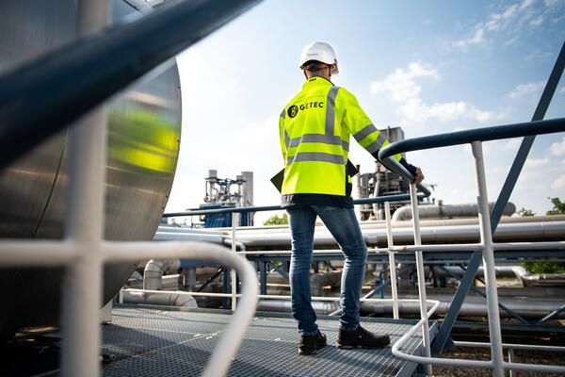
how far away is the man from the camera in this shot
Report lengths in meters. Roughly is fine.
Depth: 2.7 m.
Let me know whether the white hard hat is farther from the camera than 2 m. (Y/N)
Y
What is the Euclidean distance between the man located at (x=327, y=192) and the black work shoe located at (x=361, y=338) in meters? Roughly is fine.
Looks like 0.9 m.
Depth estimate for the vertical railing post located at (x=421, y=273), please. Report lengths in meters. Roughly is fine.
Maybe 2.7 m.
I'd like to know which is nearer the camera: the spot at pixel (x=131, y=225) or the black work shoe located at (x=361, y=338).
The spot at pixel (x=131, y=225) is nearer.
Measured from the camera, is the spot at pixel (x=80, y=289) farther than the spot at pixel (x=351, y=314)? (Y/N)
N
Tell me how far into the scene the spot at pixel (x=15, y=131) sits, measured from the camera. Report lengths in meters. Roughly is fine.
It's roughly 1.0 m from the lens.
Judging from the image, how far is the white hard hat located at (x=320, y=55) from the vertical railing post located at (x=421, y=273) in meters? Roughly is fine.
Looks like 1.4 m.
